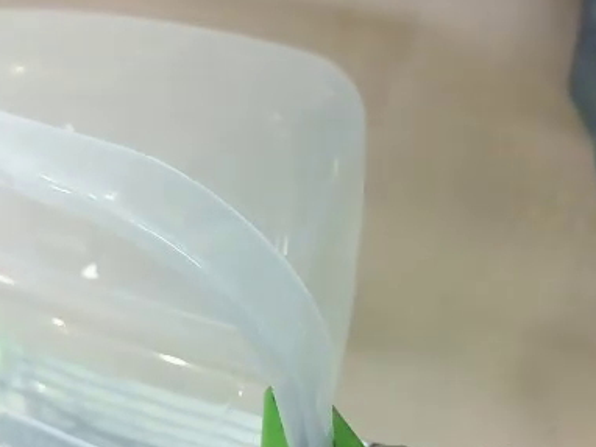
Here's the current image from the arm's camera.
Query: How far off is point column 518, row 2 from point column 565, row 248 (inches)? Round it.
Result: 6 inches or so.
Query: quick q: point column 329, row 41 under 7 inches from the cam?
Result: nope
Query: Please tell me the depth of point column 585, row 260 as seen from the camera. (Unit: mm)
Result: Approximately 325 millimeters.
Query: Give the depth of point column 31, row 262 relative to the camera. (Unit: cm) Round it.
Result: Approximately 32 centimeters.
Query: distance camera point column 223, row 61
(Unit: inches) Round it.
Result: That's 13 inches.
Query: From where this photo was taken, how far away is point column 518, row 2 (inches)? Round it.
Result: Close to 11 inches.
